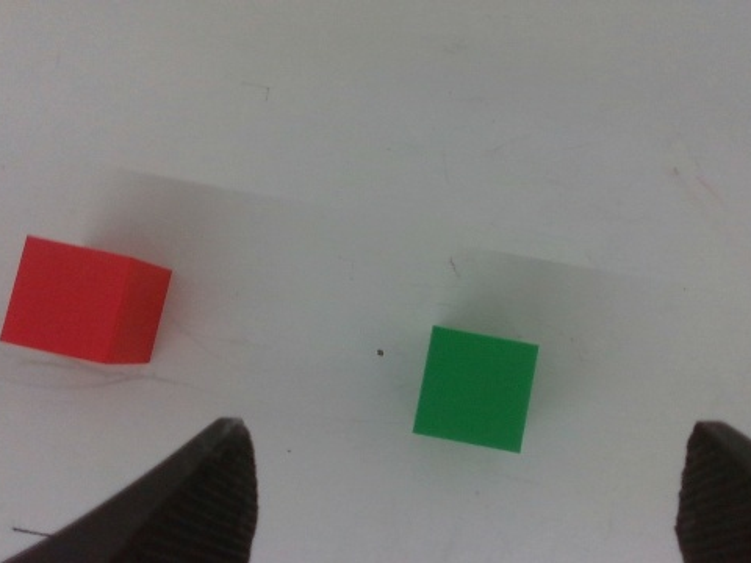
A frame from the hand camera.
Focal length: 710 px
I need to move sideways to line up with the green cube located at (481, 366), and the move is 0.6 in right.
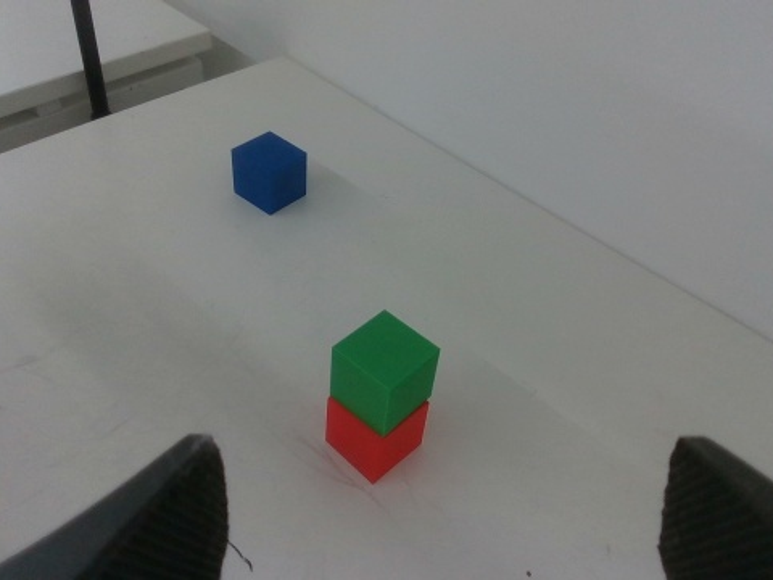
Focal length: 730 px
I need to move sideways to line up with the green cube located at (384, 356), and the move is 1.0 in left.
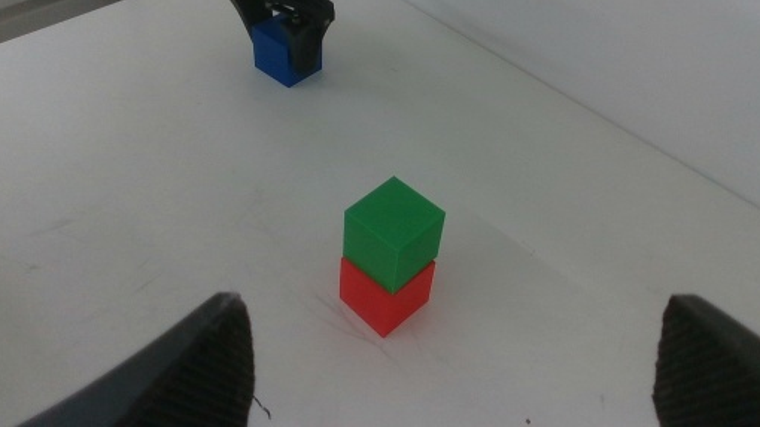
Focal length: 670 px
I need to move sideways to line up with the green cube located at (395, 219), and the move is 1.1 in left.
